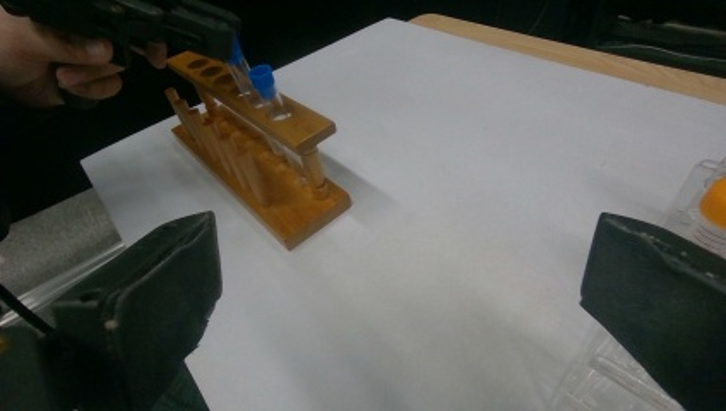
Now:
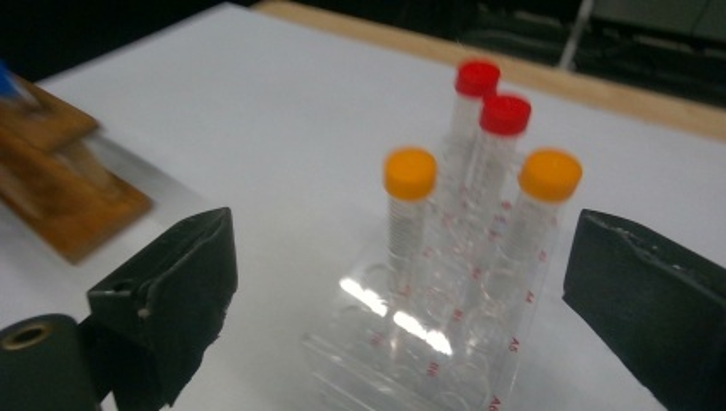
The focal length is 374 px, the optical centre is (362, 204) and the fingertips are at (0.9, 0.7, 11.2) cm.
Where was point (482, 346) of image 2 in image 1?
out of view
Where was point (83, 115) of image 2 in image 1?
[318, 116]
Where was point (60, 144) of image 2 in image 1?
[305, 141]
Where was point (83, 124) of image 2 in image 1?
[319, 123]
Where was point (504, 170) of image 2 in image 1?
out of view
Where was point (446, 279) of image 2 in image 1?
out of view
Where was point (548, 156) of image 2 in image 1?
out of view
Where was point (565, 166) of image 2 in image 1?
out of view
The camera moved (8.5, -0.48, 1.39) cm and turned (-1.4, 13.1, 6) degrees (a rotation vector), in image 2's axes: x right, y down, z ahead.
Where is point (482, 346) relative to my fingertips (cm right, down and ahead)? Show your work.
Same point in image 1: out of view, so can't triangulate
Depth ≈ 14.7 cm
Right of the camera = (x − centre x) × depth ÷ focal length = (482 − 362) × 14.7 ÷ 374 = 4.7 cm
Down from the camera = (y − centre y) × depth ÷ focal length = (346 − 204) × 14.7 ÷ 374 = 5.6 cm
From the fingertips = (right, down, depth) − fingertips = (4.7, 5.6, 14.7) − (0.9, 0.7, 11.2) = (3.8, 4.9, 3.5) cm
Would the fingertips close on that exact spot? no
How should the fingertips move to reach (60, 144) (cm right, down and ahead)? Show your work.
Same point in image 1: (305, 141)
Lens distortion: small
With the camera's turn undone = (305, 141) rotated by (1.4, -13.1, -6) degrees = (205, 138)
Parallax in x = 205 − 60 = 145 px
Pixels from centre = 205 − 362 = -157 px
Depth = (focal length × move right − pixels from centre × move ahead) ÷ parallax = (374 × 8.5 − (-157) × 1.39) ÷ 145 = (3179 − (-218.23)) ÷ 145 = 3397.23 ÷ 145 = 23.4 cm
Right of the camera ≈ -19.1 cm
Down from the camera ≈ -3.8 cm
From the fingertips = (right, down, depth) − fingertips = (-19.1, -3.8, 23.4) − (0.9, 0.7, 11.2) = (-20.0, -4.5, 12.2) cm
Would the fingertips close on that exact spot? no
